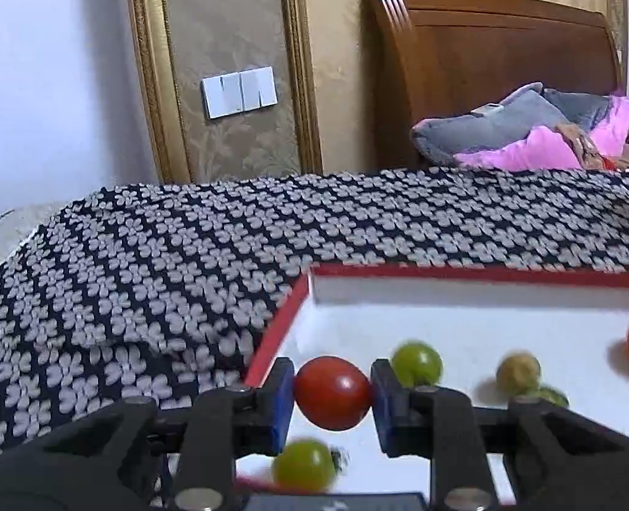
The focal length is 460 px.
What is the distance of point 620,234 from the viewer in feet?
1.423

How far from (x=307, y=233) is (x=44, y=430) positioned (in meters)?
0.332

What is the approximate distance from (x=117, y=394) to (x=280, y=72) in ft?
2.878

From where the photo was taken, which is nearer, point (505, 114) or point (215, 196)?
point (215, 196)

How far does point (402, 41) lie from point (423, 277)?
3.180 feet

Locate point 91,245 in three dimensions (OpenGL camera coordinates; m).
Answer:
(-0.284, 0.013, -0.537)

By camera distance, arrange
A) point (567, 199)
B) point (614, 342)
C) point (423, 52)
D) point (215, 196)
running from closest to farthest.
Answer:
point (614, 342), point (567, 199), point (215, 196), point (423, 52)

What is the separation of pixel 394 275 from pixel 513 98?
50.86 inches

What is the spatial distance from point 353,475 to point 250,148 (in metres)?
0.891

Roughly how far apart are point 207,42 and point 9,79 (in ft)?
1.405

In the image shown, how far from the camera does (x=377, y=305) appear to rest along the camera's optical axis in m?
0.360

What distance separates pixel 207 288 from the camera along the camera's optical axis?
42.6 centimetres

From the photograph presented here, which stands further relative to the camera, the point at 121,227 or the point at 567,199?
the point at 121,227

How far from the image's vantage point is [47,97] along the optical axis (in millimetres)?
788

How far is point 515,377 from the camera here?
25.3 cm

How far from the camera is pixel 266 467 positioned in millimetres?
231

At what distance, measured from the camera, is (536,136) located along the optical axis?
95.9 centimetres

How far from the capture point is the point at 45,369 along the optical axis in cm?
33.2

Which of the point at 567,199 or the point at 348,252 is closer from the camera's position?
the point at 348,252

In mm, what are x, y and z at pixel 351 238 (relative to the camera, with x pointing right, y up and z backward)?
(39, 18, -487)

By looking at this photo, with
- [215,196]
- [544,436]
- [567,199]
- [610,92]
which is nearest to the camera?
[544,436]

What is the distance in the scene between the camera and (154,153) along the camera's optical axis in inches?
35.15

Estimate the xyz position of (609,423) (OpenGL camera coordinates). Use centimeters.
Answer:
(18.2, -10.5, -22.8)
